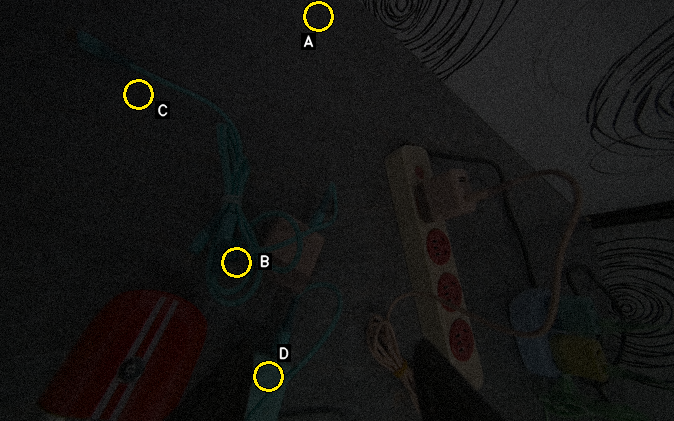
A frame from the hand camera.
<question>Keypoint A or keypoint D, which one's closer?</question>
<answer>Keypoint D.</answer>
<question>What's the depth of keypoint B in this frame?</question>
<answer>Around 17.8cm.</answer>
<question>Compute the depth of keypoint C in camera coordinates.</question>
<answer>Around 17.1cm.</answer>
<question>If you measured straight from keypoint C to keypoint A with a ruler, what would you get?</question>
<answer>Around 22.0cm.</answer>
